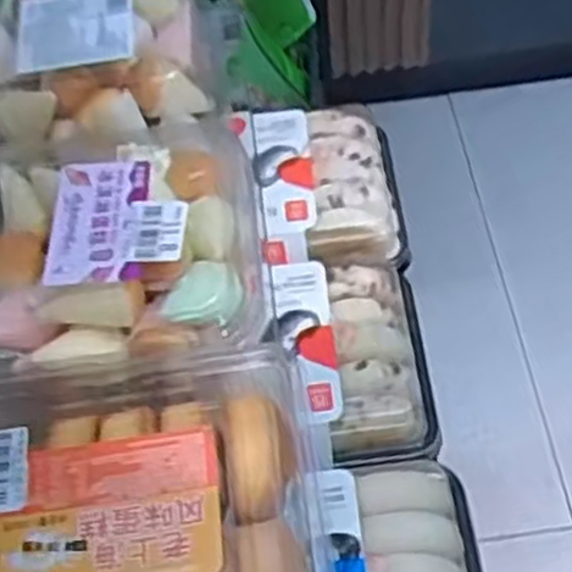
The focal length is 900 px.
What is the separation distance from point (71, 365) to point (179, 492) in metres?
0.089

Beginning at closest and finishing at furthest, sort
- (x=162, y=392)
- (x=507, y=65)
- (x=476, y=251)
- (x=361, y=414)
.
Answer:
(x=162, y=392) → (x=361, y=414) → (x=507, y=65) → (x=476, y=251)

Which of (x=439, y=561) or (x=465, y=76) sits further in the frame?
(x=465, y=76)

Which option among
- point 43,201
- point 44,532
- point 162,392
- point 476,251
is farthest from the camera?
point 476,251

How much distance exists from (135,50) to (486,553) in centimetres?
96.1

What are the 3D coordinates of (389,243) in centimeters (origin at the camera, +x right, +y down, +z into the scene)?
(7.7, -3.2, 66.9)

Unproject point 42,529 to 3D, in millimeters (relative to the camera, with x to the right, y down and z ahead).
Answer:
(-101, 101, 372)

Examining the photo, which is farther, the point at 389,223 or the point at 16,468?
the point at 389,223

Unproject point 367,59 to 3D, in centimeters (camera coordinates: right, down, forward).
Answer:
(14.0, -38.9, 155.0)

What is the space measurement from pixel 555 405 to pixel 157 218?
5.308 feet

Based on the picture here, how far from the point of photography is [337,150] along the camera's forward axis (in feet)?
2.283

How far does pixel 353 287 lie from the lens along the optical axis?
627 millimetres

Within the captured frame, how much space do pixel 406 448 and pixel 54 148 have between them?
0.929 feet

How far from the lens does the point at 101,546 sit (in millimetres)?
367

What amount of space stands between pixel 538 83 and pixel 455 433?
730 mm

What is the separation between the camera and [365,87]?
1656mm

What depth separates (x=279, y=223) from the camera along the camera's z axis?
655 millimetres

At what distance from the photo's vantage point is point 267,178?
67.2cm

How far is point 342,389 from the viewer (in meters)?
0.577

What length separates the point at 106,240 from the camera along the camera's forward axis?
1.456 feet

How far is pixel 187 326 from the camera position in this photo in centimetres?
44.0

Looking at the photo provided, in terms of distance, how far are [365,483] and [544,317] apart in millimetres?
1428
